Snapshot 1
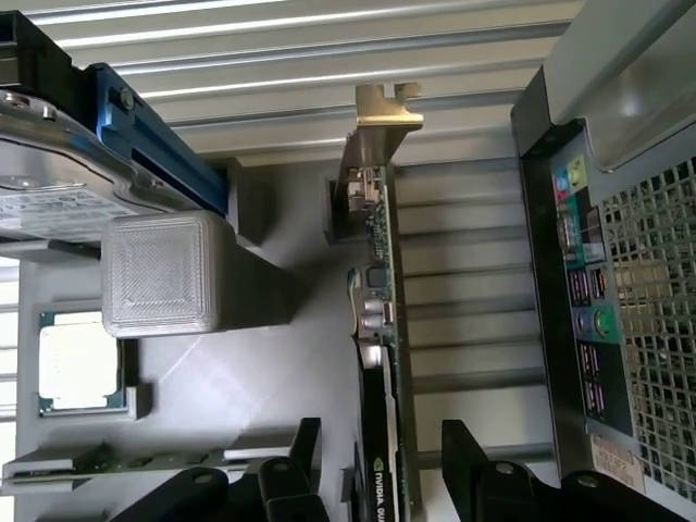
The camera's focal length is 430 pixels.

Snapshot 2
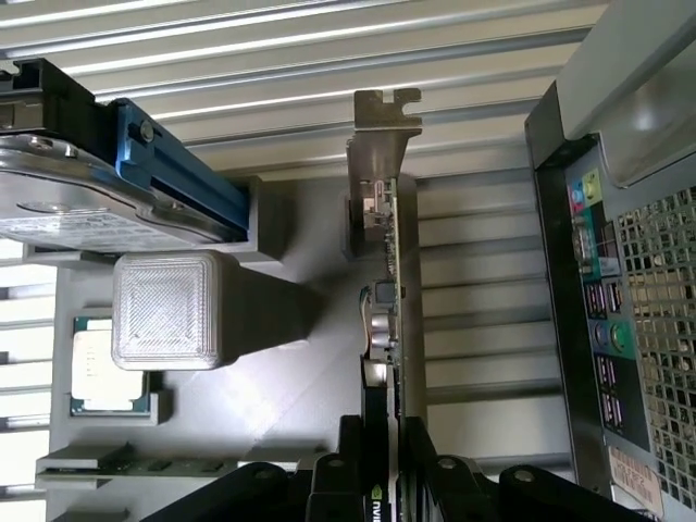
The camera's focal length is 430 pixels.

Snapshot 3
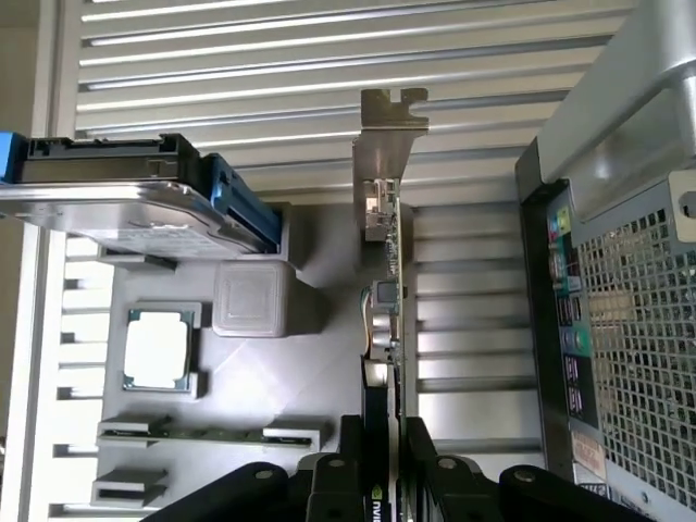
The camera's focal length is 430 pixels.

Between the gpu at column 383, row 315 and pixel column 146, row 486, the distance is 8.6 inches.
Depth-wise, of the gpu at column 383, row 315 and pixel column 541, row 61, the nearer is the gpu at column 383, row 315.
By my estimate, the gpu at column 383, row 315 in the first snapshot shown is 6.3 inches from the camera.
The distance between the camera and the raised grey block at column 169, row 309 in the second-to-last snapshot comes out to 4.1 inches.
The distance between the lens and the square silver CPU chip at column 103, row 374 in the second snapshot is 9.3 inches.
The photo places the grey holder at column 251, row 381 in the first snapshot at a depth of 9.1 inches.
